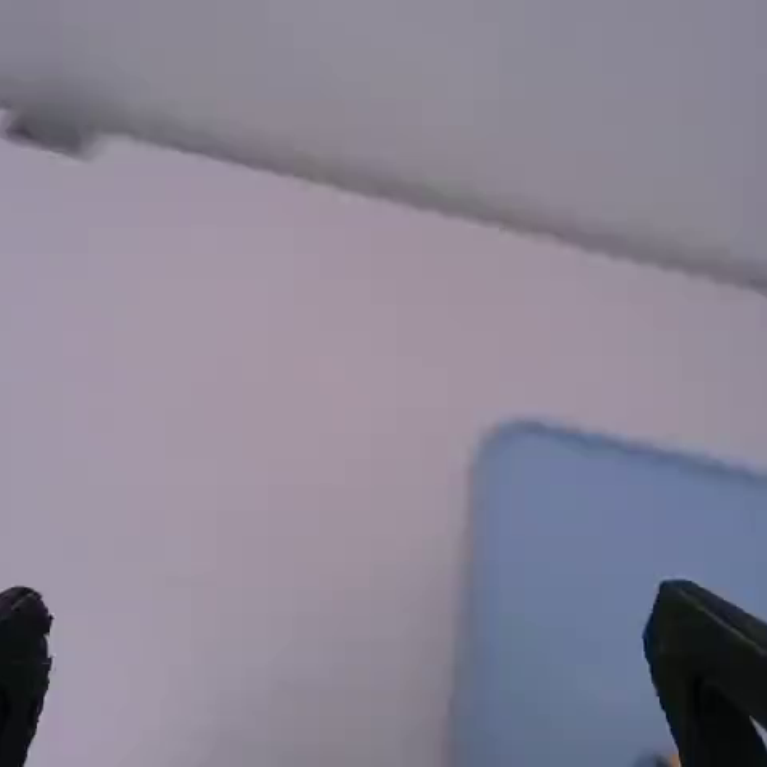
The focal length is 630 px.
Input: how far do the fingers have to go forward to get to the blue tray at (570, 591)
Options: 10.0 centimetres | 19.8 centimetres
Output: 19.8 centimetres
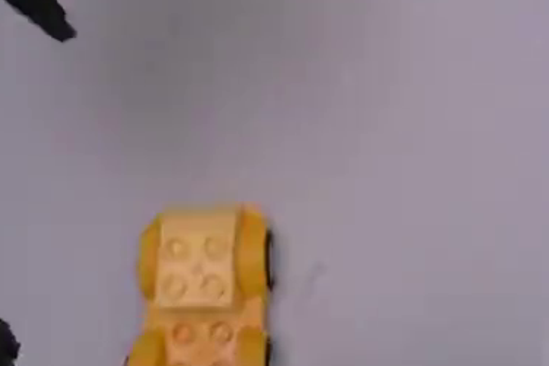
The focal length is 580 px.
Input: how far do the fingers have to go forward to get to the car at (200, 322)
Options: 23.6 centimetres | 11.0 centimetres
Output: 11.0 centimetres
